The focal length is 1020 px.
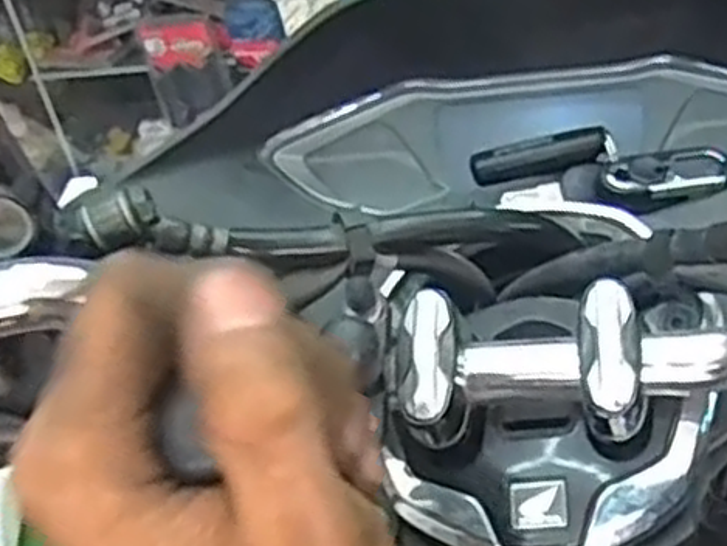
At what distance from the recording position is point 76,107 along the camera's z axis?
2251mm

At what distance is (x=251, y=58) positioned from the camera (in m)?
1.744

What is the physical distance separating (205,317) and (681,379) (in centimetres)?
18.9

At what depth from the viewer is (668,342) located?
346 millimetres

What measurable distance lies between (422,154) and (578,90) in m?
0.090

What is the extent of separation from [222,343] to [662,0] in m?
0.343

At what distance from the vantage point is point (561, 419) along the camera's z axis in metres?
0.375

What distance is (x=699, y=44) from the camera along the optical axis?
19.36 inches

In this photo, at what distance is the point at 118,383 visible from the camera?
0.224 m

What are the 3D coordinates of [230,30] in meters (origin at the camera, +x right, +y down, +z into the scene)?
(-0.212, -0.400, 1.730)

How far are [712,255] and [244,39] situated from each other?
1.472 m

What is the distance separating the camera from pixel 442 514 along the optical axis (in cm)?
37.7

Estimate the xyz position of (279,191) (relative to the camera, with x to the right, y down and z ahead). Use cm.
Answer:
(-4.0, -4.2, 53.0)

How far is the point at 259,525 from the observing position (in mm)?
211

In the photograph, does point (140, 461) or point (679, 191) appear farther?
point (679, 191)

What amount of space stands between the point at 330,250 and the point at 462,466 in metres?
0.092

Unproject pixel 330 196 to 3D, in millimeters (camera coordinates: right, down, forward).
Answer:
(-15, -41, 547)

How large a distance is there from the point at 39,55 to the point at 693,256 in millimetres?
1733

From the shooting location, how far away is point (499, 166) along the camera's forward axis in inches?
19.12
